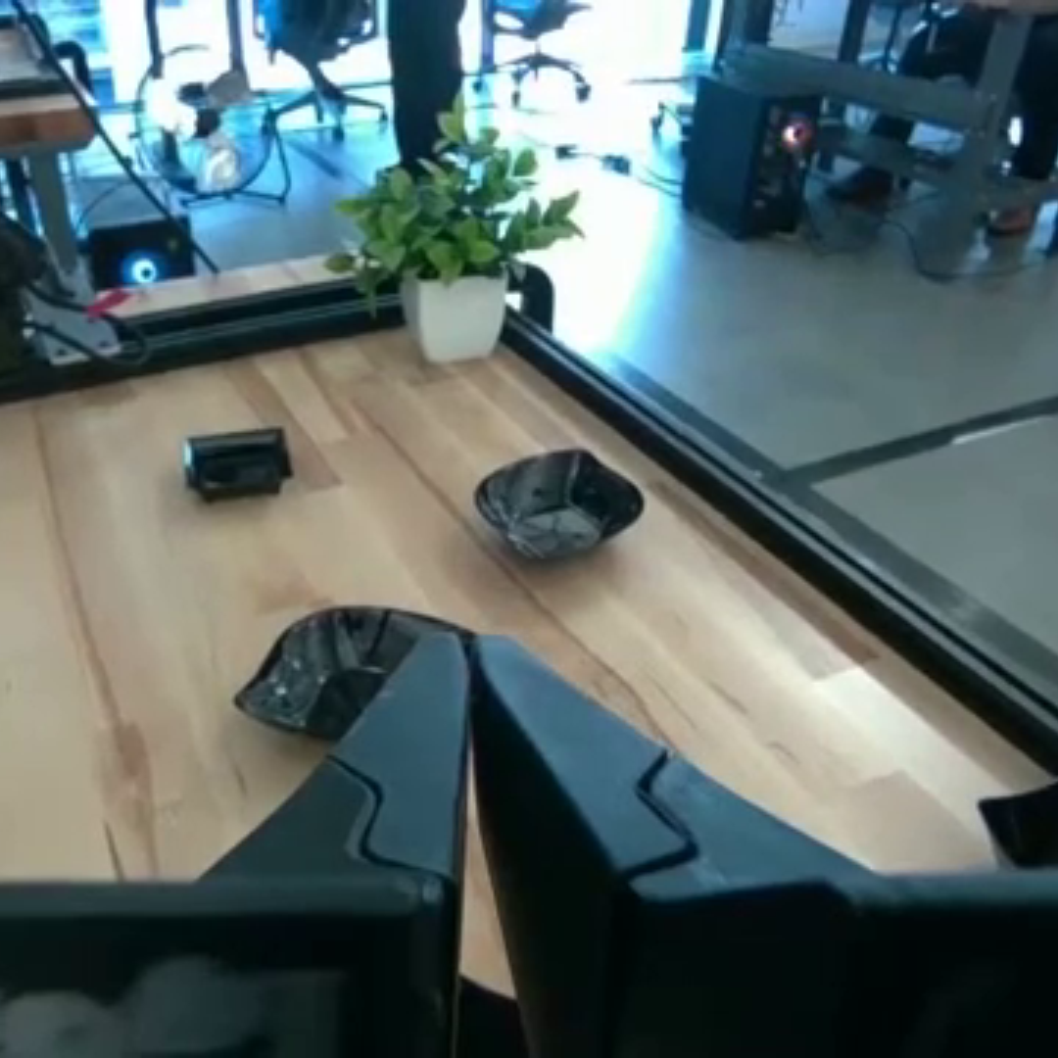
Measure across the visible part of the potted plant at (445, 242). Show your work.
Physical span ~ 13.3 cm
Endpoints: (400, 293), (529, 151)
Span in the image = sqrt((529 - 400)**2 + (293 - 151)**2) = 192 px
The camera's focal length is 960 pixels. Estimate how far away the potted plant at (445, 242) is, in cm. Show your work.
Distance from the camera = focal length * physical span / span in the image = 960 * 13.3 / 192 = 66.5 cm
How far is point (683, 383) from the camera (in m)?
2.564
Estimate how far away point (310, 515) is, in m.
0.554
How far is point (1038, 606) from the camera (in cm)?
178.3
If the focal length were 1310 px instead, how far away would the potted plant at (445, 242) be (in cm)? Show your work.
Distance from the camera = focal length * physical span / span in the image = 1310 * 13.3 / 192 = 90.7 cm
